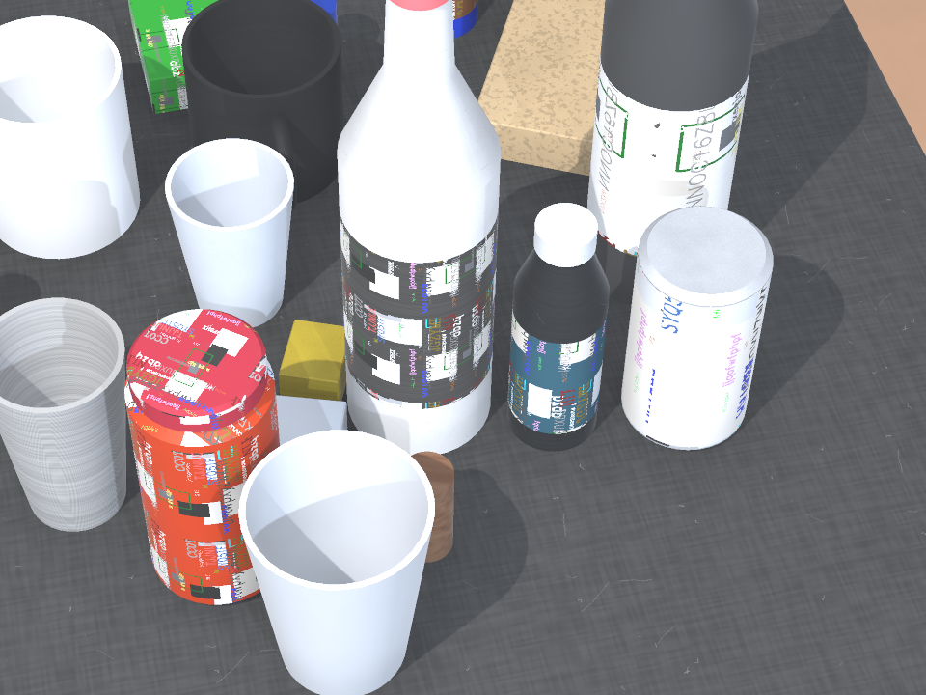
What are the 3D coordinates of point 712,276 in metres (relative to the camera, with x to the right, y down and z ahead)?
(0.120, -0.034, 1.038)

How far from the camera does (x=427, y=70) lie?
94.2 cm

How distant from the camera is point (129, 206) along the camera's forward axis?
1.211 m

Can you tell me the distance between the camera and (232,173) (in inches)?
45.36

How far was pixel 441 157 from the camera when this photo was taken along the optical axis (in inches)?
38.05

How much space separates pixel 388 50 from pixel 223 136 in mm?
270

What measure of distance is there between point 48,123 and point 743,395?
1.271ft

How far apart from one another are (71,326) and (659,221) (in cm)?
29.2

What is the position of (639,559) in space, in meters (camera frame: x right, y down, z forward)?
(0.088, 0.106, 1.080)

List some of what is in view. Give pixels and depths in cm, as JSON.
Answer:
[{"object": "mug", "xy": [265, 65], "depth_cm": 126.0}, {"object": "jar", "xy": [200, 446], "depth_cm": 95.4}]

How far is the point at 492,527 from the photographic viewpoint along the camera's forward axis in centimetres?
109.1

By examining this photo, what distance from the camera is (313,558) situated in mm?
1038

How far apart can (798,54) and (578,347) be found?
34.9cm

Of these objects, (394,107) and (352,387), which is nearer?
(394,107)

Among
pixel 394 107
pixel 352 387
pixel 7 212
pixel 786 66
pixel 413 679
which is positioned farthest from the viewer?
pixel 786 66

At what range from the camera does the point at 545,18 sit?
4.246 feet

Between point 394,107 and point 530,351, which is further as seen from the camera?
point 530,351

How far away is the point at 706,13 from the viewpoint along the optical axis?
1.034 m
